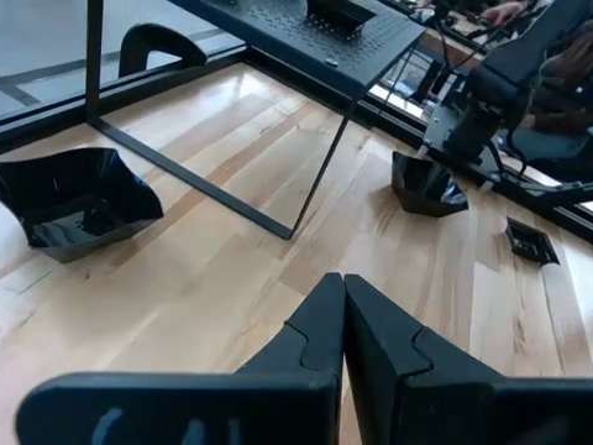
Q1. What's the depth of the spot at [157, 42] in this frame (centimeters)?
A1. 50.3 cm

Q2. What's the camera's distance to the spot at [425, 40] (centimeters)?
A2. 143.5 cm

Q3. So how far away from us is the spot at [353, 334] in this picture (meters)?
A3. 0.085 m

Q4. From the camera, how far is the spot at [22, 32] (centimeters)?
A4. 213.4 cm

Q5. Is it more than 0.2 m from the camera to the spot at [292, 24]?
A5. Yes

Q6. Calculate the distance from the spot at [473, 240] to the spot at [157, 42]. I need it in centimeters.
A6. 45.7 cm

